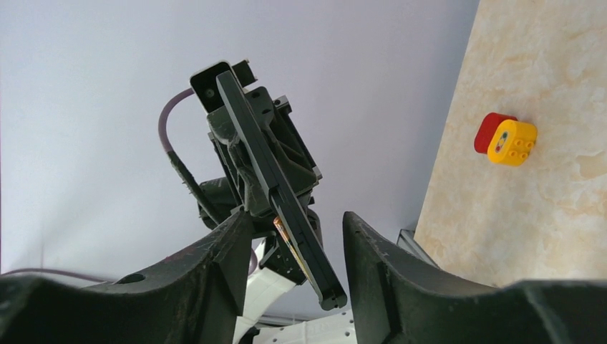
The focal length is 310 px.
The distance separating the spot at pixel (180, 66) and the remote at pixel (267, 168) is roughly 58.9 centimeters.
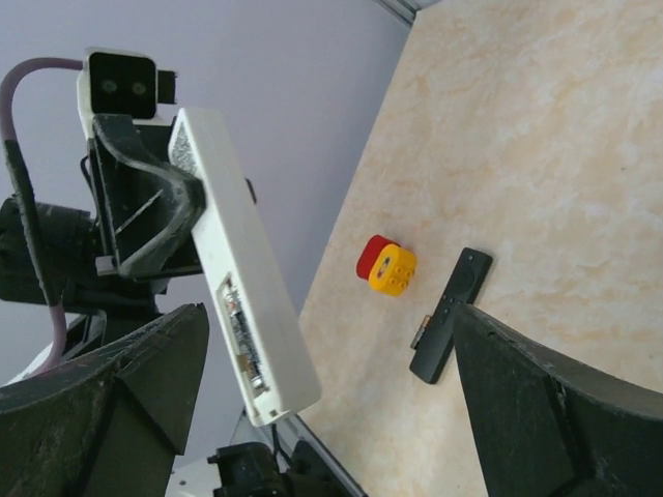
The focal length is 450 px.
The distance separating the red-yellow brick at pixel (386, 265) and the white remote control at pixel (242, 264) is roughly 39.1 centimeters.
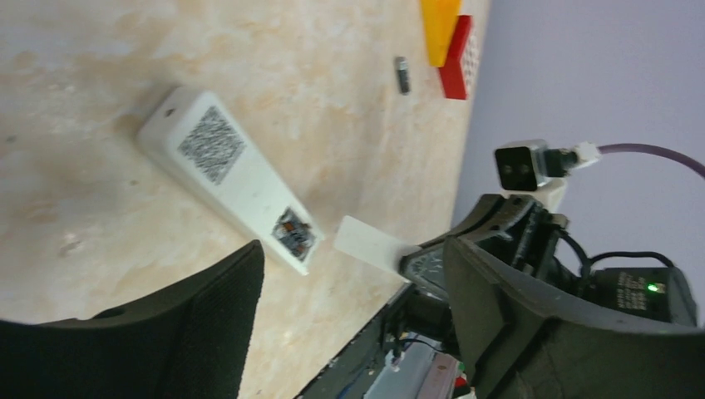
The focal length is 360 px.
The distance separating the spot at pixel (284, 234) and the loose dark battery at pixel (402, 75) is roughly 22.5 centimeters.
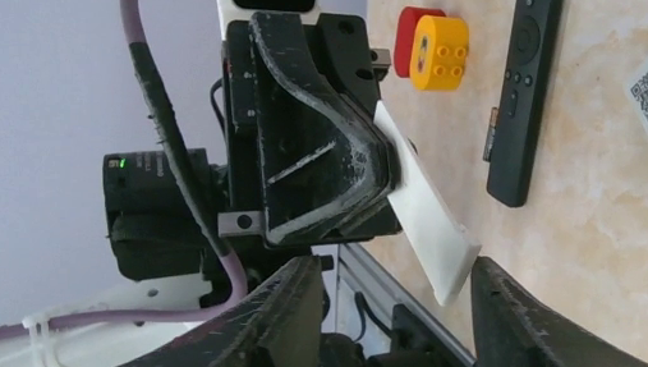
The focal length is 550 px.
The distance separating the spot at pixel (125, 354) and the black remote at pixel (523, 91) is roughly 30.0 centimeters.
